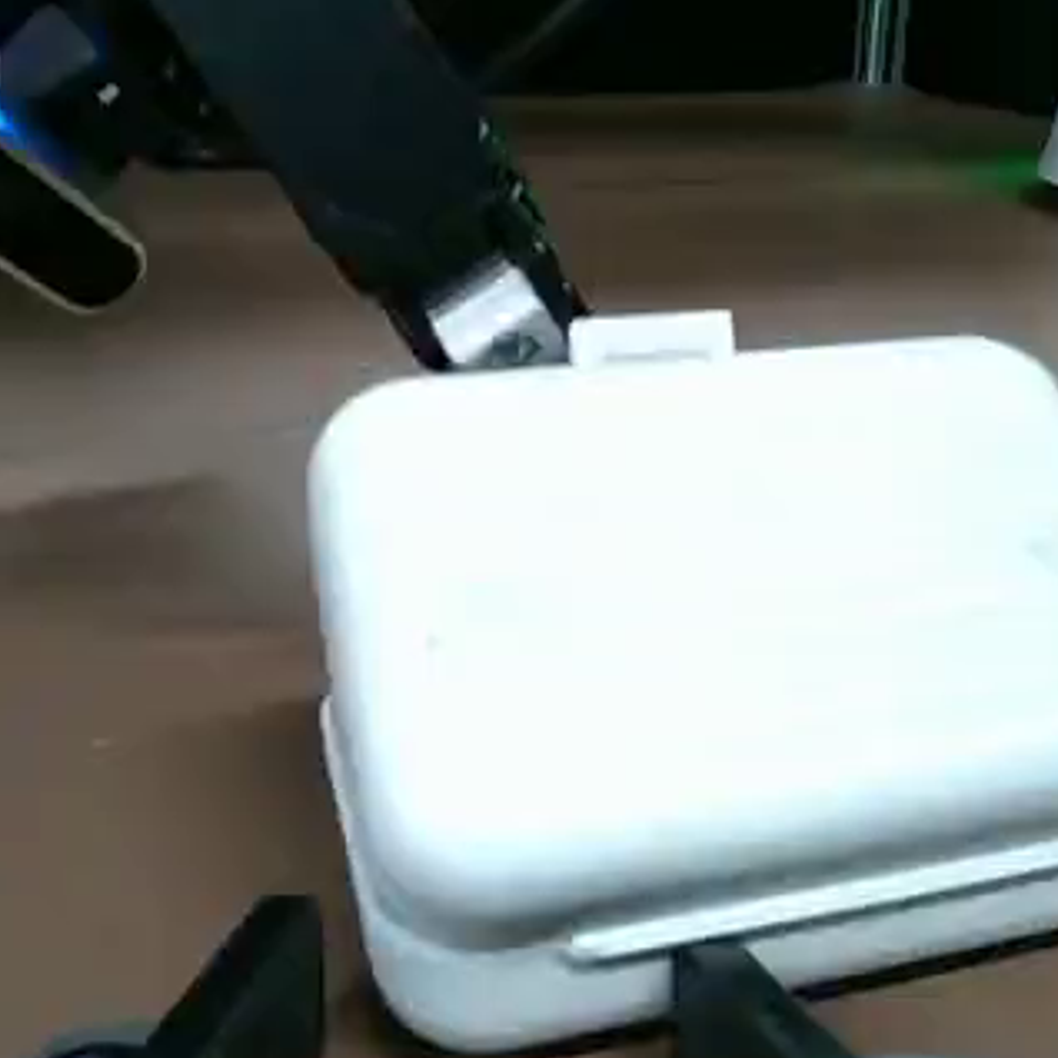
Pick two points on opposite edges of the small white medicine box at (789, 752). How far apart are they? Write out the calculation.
Actual size ≈ 8.1 cm
Opposite edges: (709, 359), (835, 975)
Size in pixels = sqrt((835 - 709)^2 + (975 - 359)^2) = 629 px
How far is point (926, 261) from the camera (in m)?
0.56
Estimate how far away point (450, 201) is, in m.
0.20
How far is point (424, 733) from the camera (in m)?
0.14
